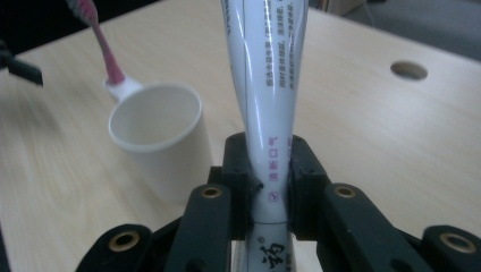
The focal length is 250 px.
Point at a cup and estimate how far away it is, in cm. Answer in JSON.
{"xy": [158, 130], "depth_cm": 24.5}
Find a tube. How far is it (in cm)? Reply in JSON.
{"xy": [264, 23], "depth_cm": 7.1}
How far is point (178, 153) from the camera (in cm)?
19.1
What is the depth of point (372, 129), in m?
0.298
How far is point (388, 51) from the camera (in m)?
0.402
